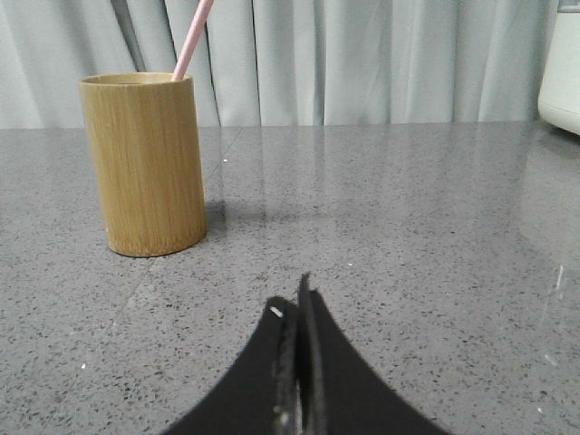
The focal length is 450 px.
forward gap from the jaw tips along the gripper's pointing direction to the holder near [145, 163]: 210 millimetres
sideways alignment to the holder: 105 millimetres left
